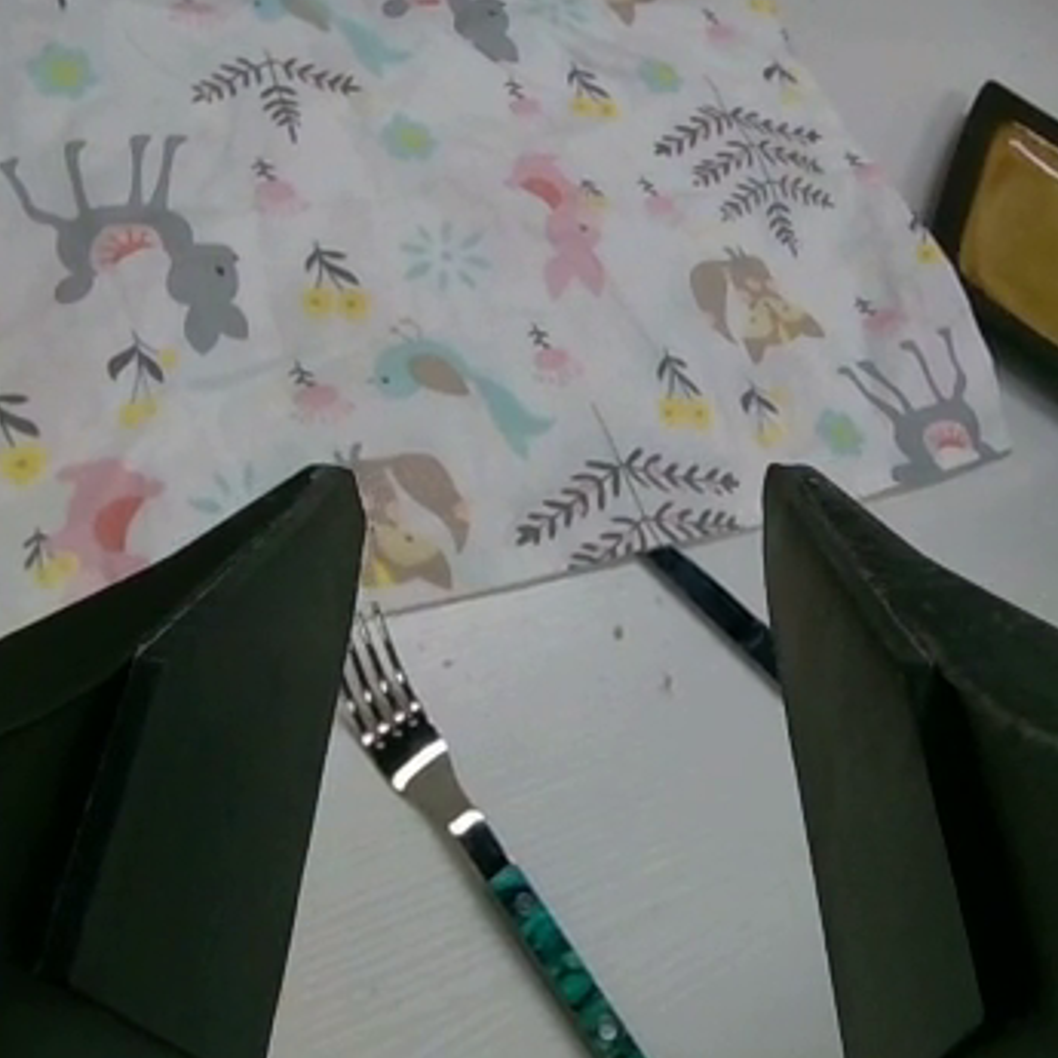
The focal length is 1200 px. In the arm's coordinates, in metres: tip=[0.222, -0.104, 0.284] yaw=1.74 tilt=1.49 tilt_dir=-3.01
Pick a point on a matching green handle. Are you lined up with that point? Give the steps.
Matching green handle: at (575, 989)
Spot straight below the gripper: (221, 883)
Offset right in the image ≈ 0.114 m
Offset up in the image ≈ -0.024 m
Image right, in the arm's axes = (cos(yaw), sin(yaw)) = (cos(1.74), sin(1.74)) = (-0.168, 0.986)
Image up, in the arm's axes = (-sin(yaw), cos(yaw)) = (-0.986, -0.168)
Move = offset right · image right + offset up · image up = 0.114 · (-0.168, 0.986) + (-0.024) · (-0.986, -0.168) = (0.005, 0.116) m
New position = tip + move = (0.222, -0.104) + (0.005, 0.116) = (0.227, 0.012) m
Distance to move = √(0.005² + 0.116²) = 0.116 m
Lined up (within 0.02 m)? 0.116 ≥ 0.02, so no
